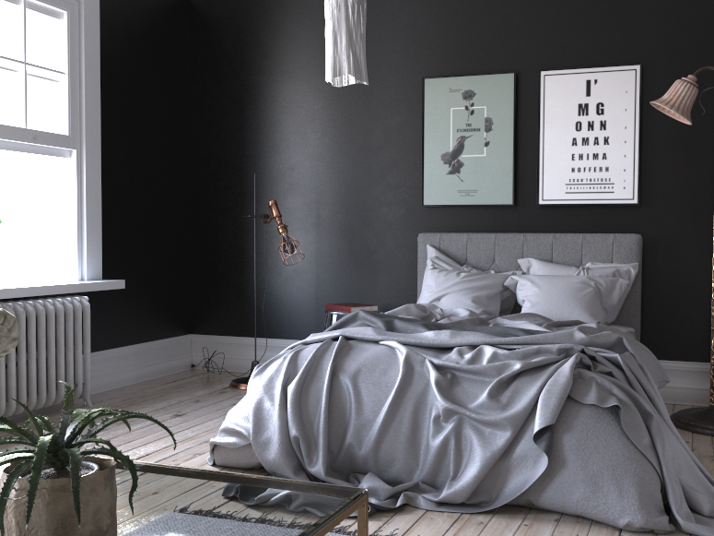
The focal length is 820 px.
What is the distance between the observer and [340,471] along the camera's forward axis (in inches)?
161

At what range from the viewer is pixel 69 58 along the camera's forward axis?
6172mm

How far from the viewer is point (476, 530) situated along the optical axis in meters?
3.50

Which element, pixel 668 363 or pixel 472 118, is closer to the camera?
pixel 668 363

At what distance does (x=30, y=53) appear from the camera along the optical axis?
586cm

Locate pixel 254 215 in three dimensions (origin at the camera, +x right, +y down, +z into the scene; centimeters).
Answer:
(-85, -44, 689)

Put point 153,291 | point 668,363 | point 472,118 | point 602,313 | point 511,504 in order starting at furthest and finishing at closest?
1. point 153,291
2. point 472,118
3. point 668,363
4. point 602,313
5. point 511,504

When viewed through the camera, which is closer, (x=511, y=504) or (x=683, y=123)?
(x=511, y=504)

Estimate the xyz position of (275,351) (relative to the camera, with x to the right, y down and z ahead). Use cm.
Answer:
(-75, 76, 748)

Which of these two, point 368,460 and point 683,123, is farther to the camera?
point 683,123

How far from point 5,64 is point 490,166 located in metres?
3.64

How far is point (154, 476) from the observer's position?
7.80 ft

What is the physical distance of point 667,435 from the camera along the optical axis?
3.79m

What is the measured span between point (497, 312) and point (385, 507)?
266cm

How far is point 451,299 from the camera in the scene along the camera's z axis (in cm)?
604

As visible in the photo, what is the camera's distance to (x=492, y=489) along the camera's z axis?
12.4 feet

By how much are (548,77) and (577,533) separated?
13.2 ft

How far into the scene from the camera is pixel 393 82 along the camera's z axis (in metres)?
6.98

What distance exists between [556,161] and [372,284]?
188 centimetres

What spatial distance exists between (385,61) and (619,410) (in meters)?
4.20

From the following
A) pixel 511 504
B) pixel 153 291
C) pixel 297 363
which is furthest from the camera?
pixel 153 291

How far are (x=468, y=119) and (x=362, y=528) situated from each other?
16.2ft

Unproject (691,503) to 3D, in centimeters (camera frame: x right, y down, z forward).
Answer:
(153, 107, 366)
